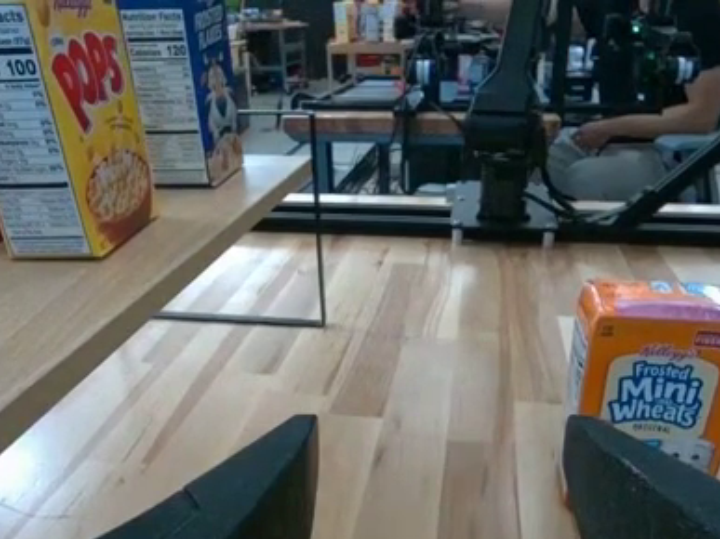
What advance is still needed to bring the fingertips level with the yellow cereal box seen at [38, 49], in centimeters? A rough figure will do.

15 cm

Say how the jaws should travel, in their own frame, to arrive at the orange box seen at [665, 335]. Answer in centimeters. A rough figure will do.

Right: 11 cm; down: 4 cm; forward: 16 cm

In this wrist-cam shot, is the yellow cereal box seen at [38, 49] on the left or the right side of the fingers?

Left

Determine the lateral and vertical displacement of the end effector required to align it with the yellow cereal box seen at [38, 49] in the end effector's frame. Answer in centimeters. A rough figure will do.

Left: 15 cm; up: 8 cm

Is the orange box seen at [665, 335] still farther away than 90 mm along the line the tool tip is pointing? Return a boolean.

True

